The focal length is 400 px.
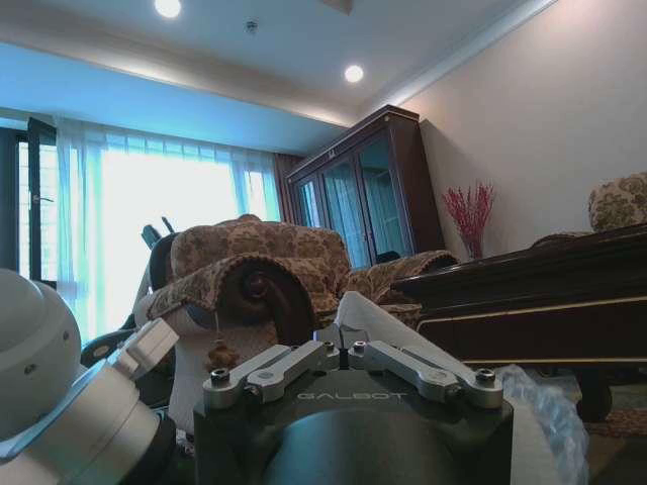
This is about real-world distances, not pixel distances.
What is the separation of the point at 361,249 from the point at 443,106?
1.394 meters

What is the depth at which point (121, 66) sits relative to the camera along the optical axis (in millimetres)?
2713

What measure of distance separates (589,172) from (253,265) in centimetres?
236.4

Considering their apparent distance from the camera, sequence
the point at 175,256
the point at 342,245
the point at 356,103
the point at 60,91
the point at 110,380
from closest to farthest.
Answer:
the point at 110,380
the point at 175,256
the point at 342,245
the point at 60,91
the point at 356,103

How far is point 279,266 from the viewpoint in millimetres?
1210

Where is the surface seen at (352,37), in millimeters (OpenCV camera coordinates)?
(256, -1614, 3047)

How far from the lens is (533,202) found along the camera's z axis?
273.8 centimetres

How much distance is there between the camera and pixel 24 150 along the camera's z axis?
10.381ft

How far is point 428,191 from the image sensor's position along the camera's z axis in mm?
3325

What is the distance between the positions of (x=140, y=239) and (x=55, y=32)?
64.97 inches

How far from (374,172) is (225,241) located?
6.368 feet

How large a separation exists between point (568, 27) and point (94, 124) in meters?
3.733

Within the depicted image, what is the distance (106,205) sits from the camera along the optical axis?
11.143 ft

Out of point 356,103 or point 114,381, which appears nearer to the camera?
point 114,381

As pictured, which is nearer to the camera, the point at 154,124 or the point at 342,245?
the point at 342,245

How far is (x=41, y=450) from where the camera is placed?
21.0 cm

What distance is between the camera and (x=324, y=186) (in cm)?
394.3

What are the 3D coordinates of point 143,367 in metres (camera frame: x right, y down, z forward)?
(-0.130, 0.089, 0.290)

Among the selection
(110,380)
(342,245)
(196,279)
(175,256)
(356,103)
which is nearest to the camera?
(110,380)

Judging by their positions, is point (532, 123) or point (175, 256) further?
point (532, 123)

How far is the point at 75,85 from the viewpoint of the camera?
9.289ft

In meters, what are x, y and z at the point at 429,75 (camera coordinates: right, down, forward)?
(0.954, -1.484, 3.417)

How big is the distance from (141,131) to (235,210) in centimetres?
113.9
